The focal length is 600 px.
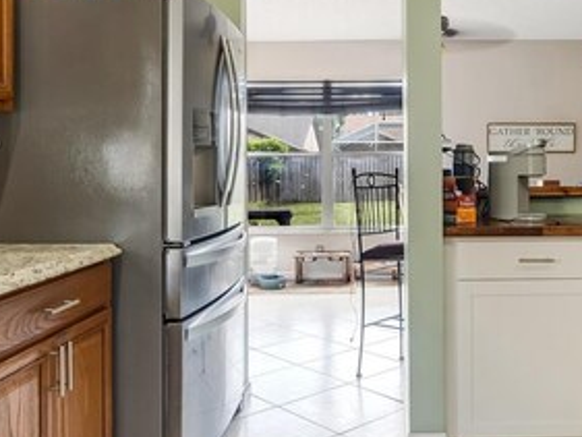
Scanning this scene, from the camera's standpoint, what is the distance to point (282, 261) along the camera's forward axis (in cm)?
624

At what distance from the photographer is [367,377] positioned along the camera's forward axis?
10.9ft

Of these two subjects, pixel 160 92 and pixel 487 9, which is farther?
pixel 487 9

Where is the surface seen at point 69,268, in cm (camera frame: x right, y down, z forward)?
(-58, 12, 181)

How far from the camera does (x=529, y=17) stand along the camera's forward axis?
4.82 meters

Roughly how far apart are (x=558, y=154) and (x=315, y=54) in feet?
8.84

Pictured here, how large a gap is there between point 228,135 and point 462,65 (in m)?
4.09

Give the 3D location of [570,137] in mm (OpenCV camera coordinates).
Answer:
(2870, -814, 5720)

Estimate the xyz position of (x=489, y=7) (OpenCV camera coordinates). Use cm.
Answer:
(162, -172, 453)

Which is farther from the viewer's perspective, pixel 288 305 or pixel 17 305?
pixel 288 305

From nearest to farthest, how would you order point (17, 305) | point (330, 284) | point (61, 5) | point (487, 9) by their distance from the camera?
point (17, 305), point (61, 5), point (487, 9), point (330, 284)

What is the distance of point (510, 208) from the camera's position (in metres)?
2.51

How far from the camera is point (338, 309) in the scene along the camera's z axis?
194 inches

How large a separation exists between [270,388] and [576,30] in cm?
432

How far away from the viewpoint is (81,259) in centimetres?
188

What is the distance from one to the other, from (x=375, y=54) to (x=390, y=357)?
336cm

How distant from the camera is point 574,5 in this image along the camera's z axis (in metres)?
4.40

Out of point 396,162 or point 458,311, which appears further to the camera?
point 396,162

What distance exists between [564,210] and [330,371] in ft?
5.14

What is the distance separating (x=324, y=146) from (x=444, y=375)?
13.9 ft

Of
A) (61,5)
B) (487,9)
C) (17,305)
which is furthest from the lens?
(487,9)

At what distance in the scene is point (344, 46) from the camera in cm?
596

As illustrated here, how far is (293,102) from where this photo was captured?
6.10 m
